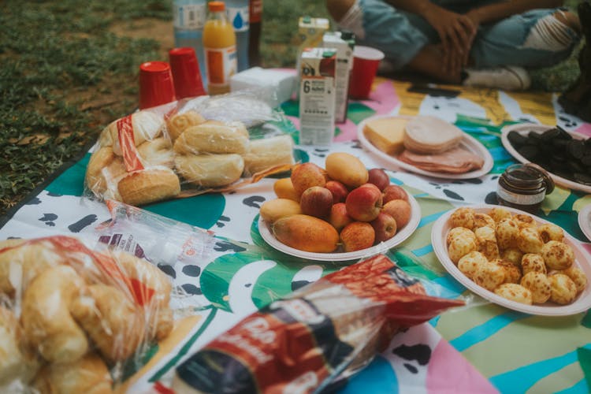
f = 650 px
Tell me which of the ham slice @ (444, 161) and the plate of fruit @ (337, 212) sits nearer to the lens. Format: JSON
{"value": "plate of fruit"}

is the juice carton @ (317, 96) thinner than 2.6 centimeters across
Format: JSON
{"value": false}

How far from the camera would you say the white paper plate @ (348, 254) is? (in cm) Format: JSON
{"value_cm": 87.5}

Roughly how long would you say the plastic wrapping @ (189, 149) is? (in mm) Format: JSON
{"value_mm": 325}

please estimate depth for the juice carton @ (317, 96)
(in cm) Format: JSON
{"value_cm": 113.6}

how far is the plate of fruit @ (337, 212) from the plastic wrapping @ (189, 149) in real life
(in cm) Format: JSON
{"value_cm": 27.3}

